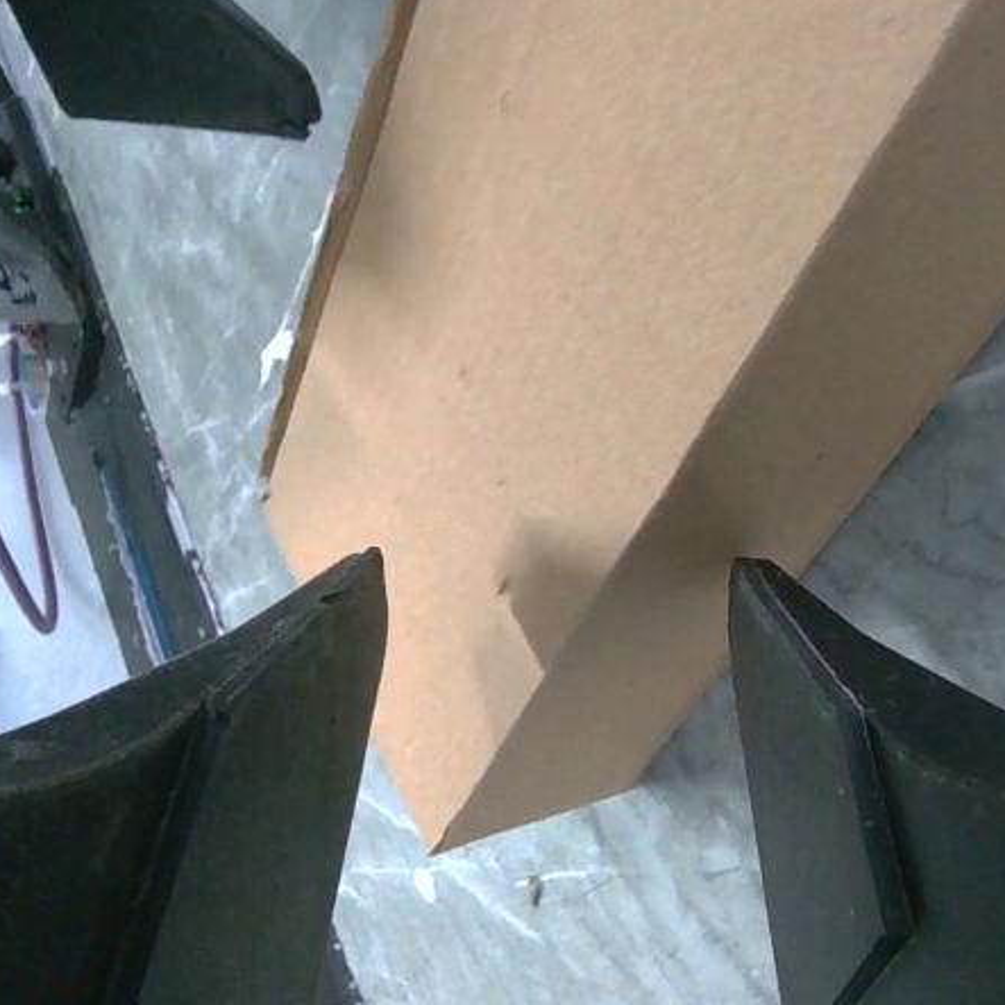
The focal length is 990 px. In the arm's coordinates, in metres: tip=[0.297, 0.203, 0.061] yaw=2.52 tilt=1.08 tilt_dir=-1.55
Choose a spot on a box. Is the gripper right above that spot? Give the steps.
Box: at (742, 144)
Where the gripper would land: (558, 579)
Error right in the image ≈ 0.037 m
Error up in the image ≈ 0.058 m
Image right, in the arm's axes = (cos(yaw), sin(yaw)) = (cos(2.52), sin(2.52)) = (-0.813, 0.582)
Image up, in the arm's axes = (-sin(yaw), cos(yaw)) = (-0.582, -0.813)
Move = error right · image right + error up · image up = 0.037 · (-0.813, 0.582) + 0.058 · (-0.582, -0.813) = (-0.064, -0.026) m
New position = tip + move = (0.297, 0.203) + (-0.064, -0.026) = (0.233, 0.177) m
Length of the move = √((-0.064)² + (-0.026)²) = 0.069 m
Lined up (within 0.02 m)? 0.069 ≥ 0.02, so no
